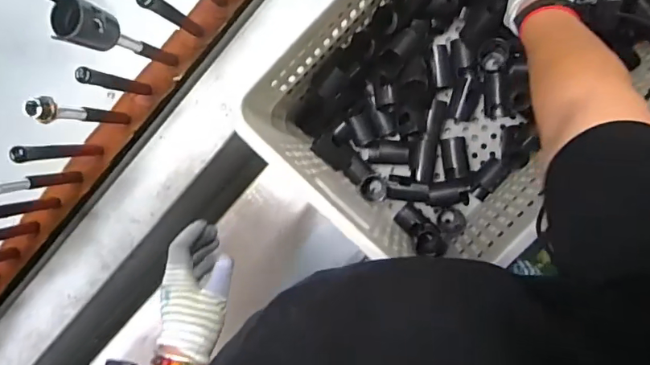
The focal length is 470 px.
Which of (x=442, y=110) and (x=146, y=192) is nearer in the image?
(x=146, y=192)

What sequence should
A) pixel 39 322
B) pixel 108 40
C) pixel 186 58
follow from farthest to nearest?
pixel 39 322
pixel 186 58
pixel 108 40

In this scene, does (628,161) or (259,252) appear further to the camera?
(259,252)

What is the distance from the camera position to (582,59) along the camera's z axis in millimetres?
407

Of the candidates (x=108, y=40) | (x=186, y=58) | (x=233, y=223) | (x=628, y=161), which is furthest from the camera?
(x=233, y=223)

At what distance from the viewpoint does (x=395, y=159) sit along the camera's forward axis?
75.7 cm

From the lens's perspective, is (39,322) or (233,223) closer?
(39,322)

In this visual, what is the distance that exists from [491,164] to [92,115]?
1.900ft

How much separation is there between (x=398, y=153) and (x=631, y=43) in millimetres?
393

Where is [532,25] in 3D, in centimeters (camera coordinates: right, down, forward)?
(22.9, -17.4, 51.3)

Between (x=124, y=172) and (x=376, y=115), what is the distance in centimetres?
39.5

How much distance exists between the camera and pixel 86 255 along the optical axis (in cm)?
70.3

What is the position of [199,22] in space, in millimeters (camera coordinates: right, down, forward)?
(-167, -212, 616)

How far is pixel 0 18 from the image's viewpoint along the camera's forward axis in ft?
2.207

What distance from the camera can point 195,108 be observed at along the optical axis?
65.6 centimetres

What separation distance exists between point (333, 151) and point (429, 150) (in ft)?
0.512

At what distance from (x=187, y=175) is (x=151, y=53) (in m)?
0.174

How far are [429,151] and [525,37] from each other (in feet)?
0.869

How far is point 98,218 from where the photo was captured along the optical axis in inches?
27.50

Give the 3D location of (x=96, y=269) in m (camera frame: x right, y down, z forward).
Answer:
(-0.345, 0.132, 0.701)

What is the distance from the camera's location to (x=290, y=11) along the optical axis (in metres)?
0.626

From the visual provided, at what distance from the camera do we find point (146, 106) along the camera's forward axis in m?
0.645

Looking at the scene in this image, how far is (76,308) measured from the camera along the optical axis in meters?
0.716
